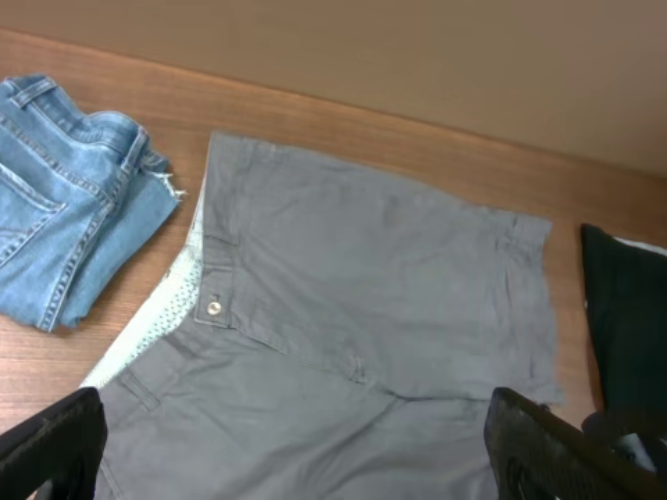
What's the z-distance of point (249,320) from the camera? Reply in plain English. Somewhere near 509 millimetres.
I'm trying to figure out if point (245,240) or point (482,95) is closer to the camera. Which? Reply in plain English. Point (245,240) sits closer.
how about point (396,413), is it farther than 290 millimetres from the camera yep
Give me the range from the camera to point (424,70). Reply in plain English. About 630 millimetres.
